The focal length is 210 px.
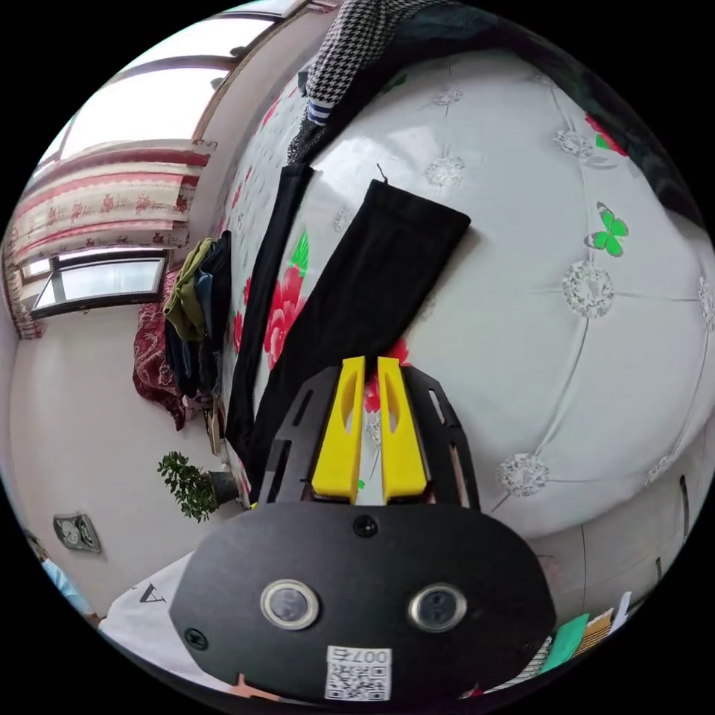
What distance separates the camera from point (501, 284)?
0.119m

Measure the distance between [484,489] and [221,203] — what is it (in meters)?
2.129

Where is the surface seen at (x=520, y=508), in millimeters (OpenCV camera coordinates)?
(120, 106, 106)

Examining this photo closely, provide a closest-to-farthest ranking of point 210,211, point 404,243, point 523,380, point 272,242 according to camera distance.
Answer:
point 523,380 < point 404,243 < point 272,242 < point 210,211

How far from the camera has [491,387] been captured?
131mm

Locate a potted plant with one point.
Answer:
[190, 485]

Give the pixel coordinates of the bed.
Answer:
[558, 335]

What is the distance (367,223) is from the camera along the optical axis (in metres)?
0.180

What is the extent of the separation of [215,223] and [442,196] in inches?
80.30

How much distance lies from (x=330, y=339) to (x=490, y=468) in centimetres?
20.4

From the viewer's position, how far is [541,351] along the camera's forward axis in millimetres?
104

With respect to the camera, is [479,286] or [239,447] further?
[239,447]

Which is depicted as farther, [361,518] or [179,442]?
[179,442]

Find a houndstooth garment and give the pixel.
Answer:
(358,36)

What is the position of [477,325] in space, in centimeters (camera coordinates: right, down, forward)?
(8.5, -2.9, 13.5)

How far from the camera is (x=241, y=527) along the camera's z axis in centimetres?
4.2

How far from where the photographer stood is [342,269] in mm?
211

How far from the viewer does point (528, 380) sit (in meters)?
0.112

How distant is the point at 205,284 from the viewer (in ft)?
1.998

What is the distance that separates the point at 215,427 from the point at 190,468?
0.324 metres

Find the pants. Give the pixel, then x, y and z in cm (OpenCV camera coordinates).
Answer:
(373, 261), at (1.3, -9.8, 18.3)
